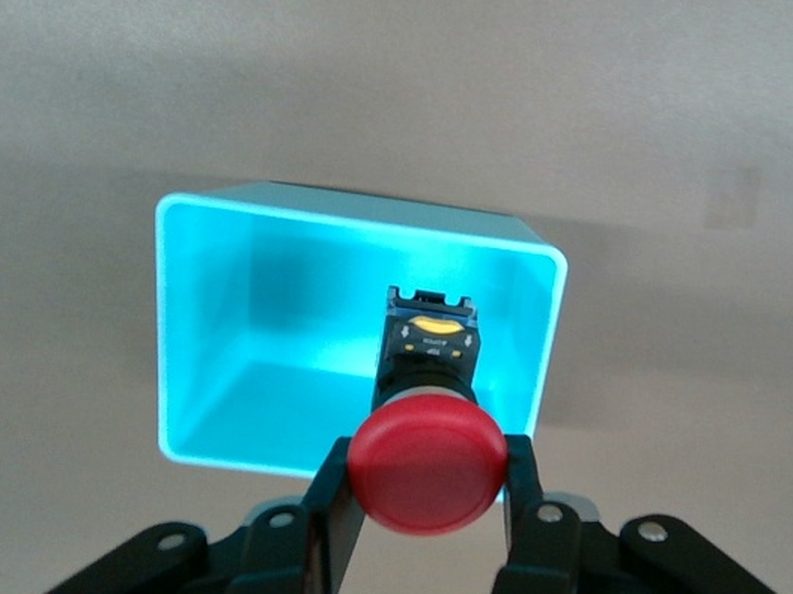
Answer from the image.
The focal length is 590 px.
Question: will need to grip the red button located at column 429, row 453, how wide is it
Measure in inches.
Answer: 1.5

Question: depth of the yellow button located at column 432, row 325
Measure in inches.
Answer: 6.6

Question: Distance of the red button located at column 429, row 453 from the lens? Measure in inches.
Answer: 5.3

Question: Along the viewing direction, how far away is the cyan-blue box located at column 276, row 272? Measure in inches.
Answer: 10.9

